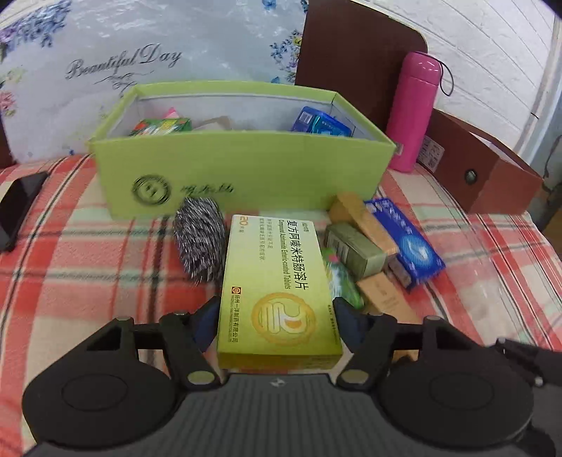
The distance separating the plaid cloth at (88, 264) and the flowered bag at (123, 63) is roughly 0.261 meters.
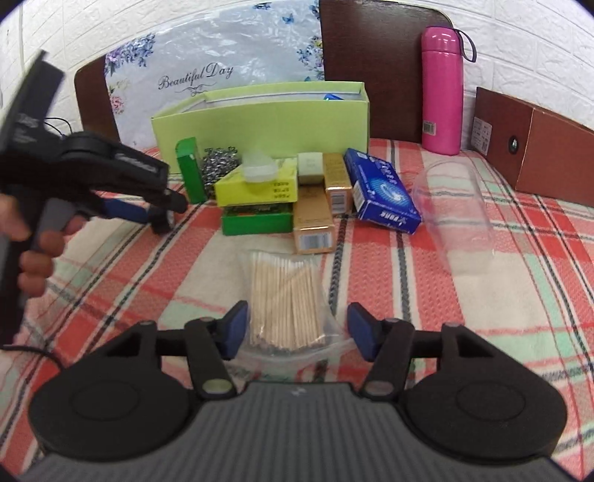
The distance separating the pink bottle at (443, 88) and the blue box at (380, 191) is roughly 0.230 meters.
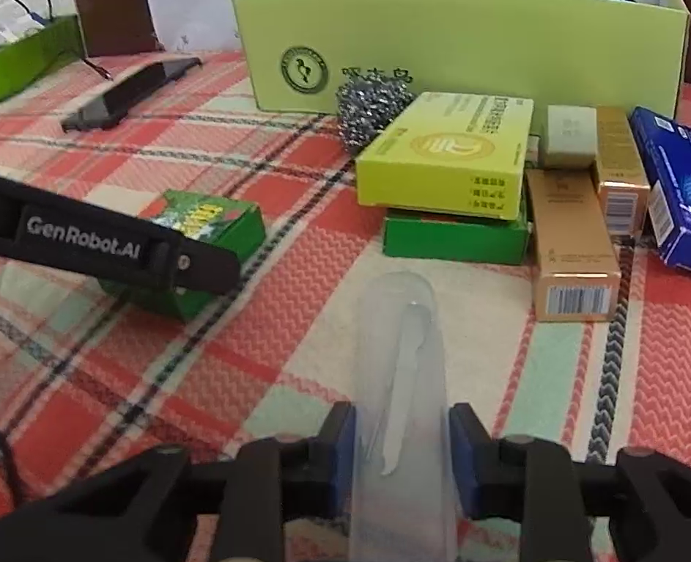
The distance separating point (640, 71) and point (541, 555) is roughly 0.271 meters.
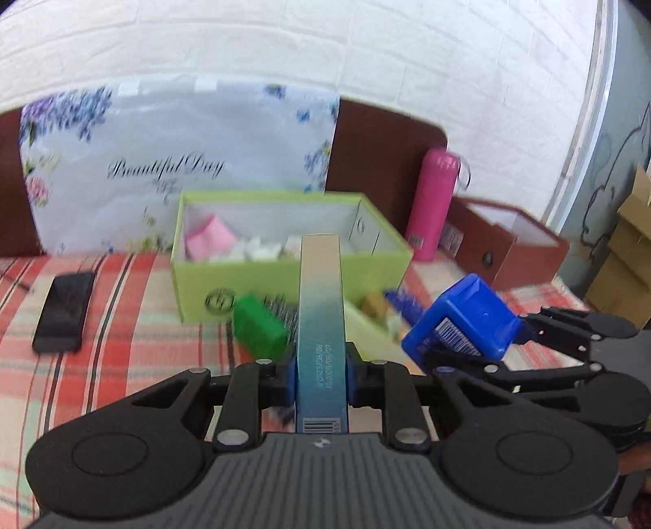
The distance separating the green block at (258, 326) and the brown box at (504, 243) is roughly 0.406 meters.
